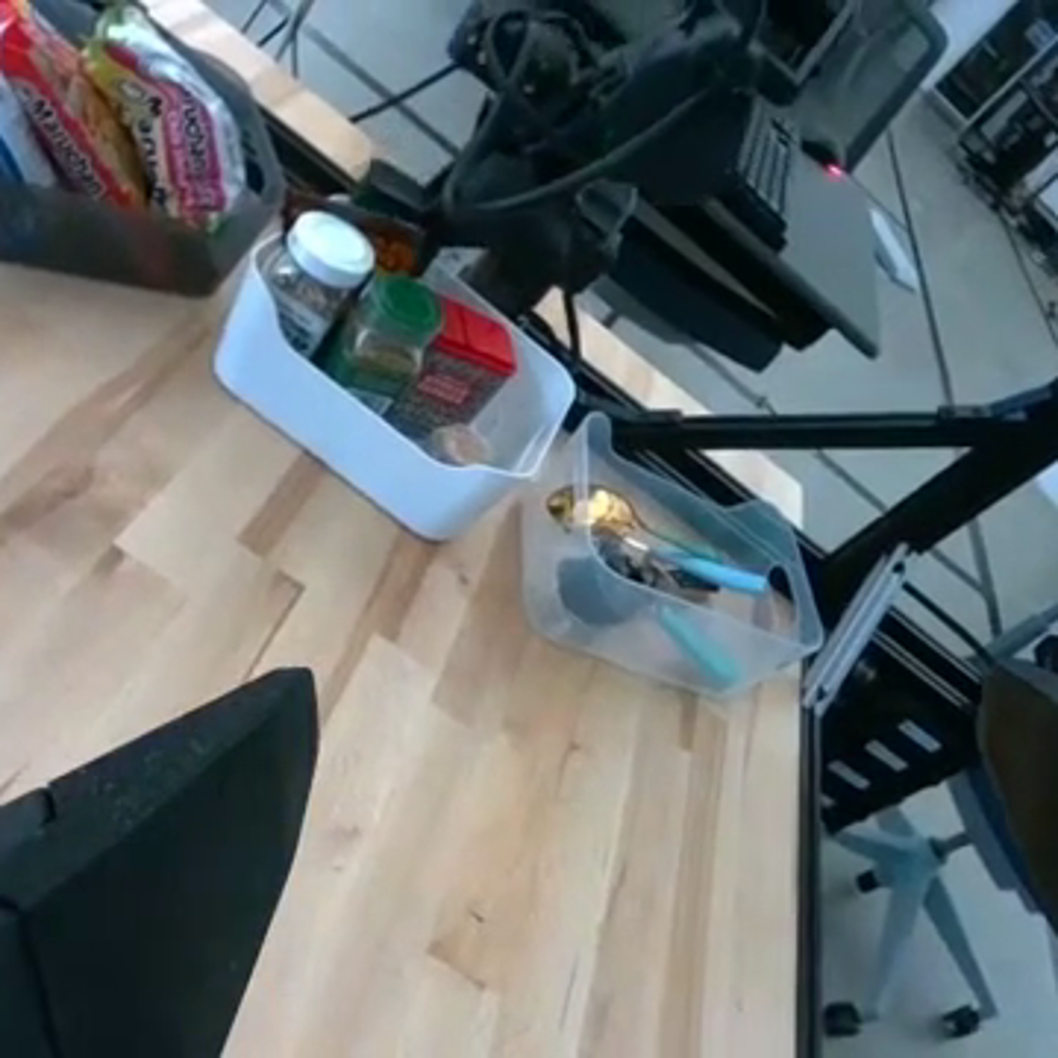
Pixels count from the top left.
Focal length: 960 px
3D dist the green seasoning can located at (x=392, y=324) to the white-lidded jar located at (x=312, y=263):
5.1 cm
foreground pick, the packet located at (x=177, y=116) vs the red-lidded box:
the packet
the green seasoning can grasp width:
4.3 cm
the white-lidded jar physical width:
5.0 cm
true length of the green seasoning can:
7.2 cm
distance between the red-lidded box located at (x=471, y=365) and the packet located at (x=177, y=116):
20.4 cm
